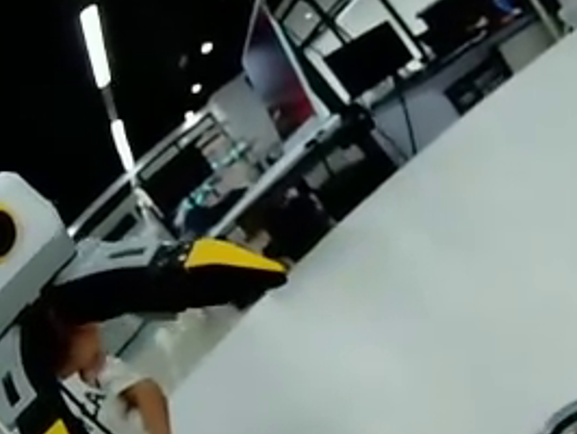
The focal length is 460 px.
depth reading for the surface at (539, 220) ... 260 mm
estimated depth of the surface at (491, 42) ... 1898 mm
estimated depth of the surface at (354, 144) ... 814 mm
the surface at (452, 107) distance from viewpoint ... 1905 mm
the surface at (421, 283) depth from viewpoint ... 304 mm
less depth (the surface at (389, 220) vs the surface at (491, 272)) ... the surface at (491, 272)
